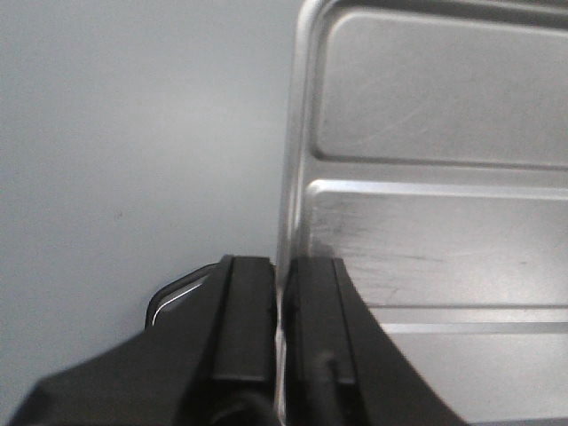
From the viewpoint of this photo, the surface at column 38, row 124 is 96.5 cm away.
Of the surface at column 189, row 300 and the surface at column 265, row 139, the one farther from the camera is the surface at column 265, row 139.
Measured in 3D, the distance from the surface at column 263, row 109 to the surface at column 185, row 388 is 96.8 cm.
